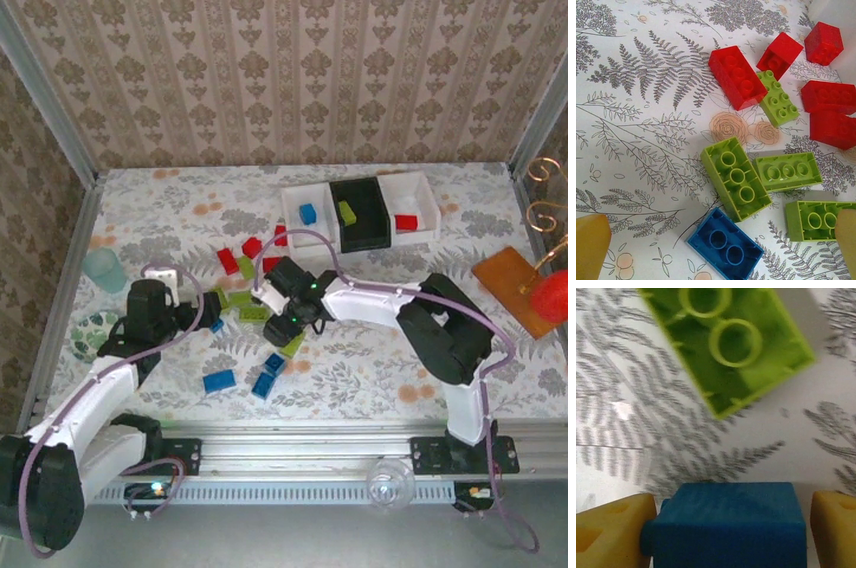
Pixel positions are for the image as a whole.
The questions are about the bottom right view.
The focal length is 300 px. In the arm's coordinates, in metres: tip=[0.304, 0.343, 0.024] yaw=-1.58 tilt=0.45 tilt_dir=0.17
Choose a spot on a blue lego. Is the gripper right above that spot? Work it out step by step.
Blue lego: at (725, 534)
Where the gripper would land: (734, 506)
Offset right in the picture ≈ -0.001 m
Offset up in the picture ≈ 0.000 m
Picture right, in the arm's axes = (cos(yaw), sin(yaw)) = (cos(-1.58), sin(-1.58)) = (-0.009, -1.000)
Picture up, in the arm's axes = (-sin(yaw), cos(yaw)) = (1.000, -0.009)
Move = offset right × picture right + offset up × picture up = -0.001 × (-0.009, -1.000) + 0.000 × (1.000, -0.009) = (0.000, 0.001) m
Target = tip + move = (0.304, 0.343) + (0.000, 0.001) = (0.304, 0.344) m
Length of the move = √(0.000² + 0.001²) = 0.001 m
Lined up (within 0.02 m)? 0.001 < 0.02, so yes
